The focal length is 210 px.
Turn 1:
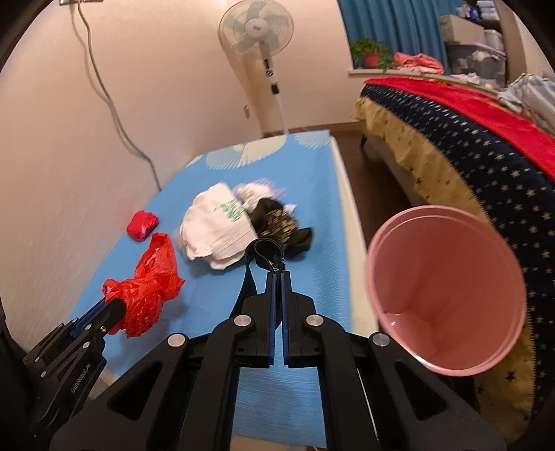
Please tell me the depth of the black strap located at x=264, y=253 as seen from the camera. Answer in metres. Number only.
0.143
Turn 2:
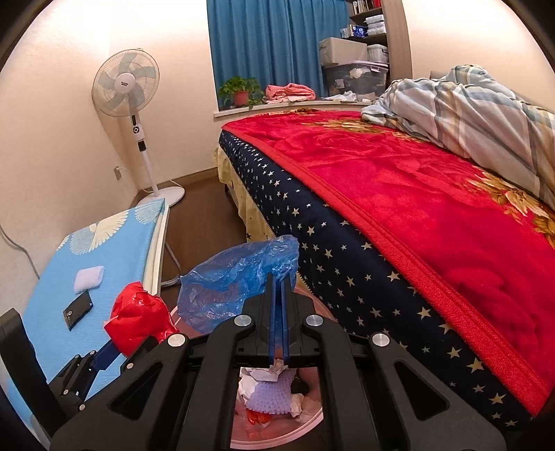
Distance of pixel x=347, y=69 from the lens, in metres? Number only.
1.678
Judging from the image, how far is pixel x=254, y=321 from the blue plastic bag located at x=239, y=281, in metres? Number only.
0.051
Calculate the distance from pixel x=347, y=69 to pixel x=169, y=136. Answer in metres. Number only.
1.840
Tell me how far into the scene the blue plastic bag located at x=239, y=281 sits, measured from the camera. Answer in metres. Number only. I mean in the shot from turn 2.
0.127
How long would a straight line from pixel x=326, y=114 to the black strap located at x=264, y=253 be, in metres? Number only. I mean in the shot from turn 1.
1.628
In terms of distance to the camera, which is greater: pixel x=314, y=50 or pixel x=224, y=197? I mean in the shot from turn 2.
pixel x=314, y=50
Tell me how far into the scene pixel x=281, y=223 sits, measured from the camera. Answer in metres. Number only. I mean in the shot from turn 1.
0.250
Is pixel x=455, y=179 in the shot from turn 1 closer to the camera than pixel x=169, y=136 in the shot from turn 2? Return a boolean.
true
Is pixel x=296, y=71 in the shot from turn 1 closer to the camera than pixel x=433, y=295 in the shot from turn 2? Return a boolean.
false
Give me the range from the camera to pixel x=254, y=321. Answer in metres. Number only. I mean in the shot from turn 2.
0.078
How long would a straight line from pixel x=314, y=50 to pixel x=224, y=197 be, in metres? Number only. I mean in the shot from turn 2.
2.030
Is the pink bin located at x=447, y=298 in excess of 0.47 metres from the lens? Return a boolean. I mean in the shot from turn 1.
false
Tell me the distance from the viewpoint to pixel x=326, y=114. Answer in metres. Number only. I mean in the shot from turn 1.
1.447
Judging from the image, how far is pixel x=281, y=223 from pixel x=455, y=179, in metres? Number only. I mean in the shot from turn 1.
0.356
